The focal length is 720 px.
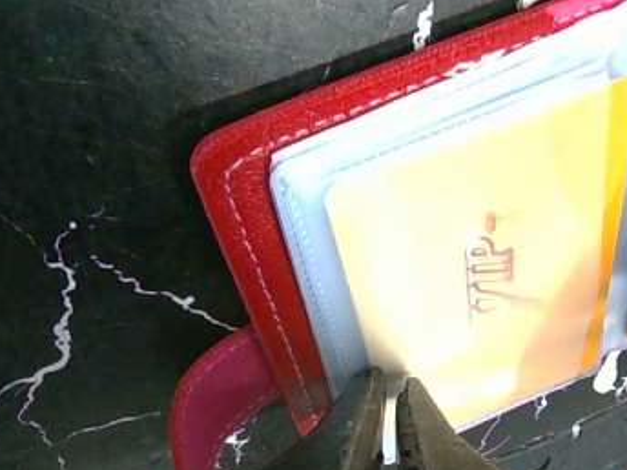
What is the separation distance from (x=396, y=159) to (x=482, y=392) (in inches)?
2.86

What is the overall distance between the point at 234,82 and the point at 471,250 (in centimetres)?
5.1

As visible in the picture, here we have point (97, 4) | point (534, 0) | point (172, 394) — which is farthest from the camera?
point (172, 394)

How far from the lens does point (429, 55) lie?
0.107 m

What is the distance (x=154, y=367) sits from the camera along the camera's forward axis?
0.127 m

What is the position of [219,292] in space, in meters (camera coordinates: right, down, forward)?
(-0.015, 0.010, 0.122)

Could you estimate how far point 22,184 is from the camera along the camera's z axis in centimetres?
9.8

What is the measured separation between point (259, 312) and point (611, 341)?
3.69 inches

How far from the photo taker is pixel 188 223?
11.1 centimetres

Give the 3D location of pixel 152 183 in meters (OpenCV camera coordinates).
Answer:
(-0.022, -0.007, 0.105)

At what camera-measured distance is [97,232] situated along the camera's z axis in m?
0.106

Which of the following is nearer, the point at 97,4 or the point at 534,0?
the point at 97,4

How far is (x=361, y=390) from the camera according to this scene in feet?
0.412

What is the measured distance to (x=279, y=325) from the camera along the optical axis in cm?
12.3

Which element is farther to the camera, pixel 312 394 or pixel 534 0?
pixel 312 394

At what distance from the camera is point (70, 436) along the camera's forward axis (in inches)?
5.10

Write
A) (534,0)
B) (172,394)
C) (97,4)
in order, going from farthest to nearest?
(172,394), (534,0), (97,4)

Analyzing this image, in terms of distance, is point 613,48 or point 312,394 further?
point 312,394

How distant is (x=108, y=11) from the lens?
0.089 meters

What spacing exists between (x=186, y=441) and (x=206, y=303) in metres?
0.025

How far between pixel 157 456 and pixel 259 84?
0.261ft

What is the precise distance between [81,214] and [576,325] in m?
0.106

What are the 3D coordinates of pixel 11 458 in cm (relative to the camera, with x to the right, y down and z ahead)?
(-5.2, 3.9, 12.7)
